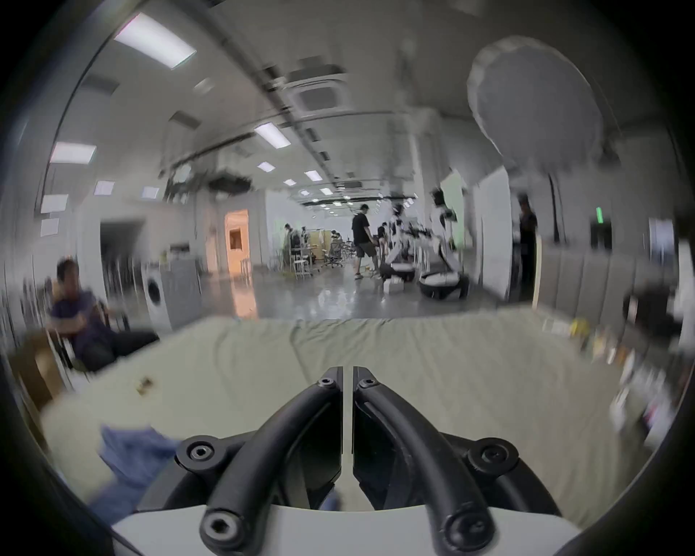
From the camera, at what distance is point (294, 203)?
6.318 m

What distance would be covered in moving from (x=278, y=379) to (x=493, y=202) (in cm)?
350.6

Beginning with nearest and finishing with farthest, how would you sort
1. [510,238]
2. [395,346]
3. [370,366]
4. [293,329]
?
1. [370,366]
2. [395,346]
3. [293,329]
4. [510,238]

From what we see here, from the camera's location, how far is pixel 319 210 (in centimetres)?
640.6

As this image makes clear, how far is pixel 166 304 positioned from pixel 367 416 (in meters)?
2.547

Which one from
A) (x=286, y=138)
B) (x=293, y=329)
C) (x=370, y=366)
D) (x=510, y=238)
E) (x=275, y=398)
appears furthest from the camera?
(x=286, y=138)

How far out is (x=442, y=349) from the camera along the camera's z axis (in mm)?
640

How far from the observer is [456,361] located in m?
0.552

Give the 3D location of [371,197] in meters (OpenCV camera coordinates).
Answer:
(0.756, -2.620, 6.223)

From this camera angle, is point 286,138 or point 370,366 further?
point 286,138

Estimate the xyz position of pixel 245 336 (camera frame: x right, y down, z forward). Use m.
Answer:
(-0.447, 0.250, 0.807)

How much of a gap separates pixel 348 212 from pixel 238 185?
3.829 metres

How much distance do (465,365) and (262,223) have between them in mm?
6818

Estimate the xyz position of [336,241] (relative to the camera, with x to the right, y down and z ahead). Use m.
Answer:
(-0.338, -1.143, 6.253)

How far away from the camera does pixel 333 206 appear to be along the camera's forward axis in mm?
6318

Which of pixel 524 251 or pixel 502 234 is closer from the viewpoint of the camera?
pixel 502 234

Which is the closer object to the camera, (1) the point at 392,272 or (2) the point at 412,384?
(2) the point at 412,384

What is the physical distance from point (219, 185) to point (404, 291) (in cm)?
645.6

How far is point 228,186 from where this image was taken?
559.9 centimetres

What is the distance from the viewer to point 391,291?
3.348m

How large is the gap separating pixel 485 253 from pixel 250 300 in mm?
4216

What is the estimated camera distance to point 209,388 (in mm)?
441

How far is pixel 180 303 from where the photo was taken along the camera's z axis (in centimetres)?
182.0
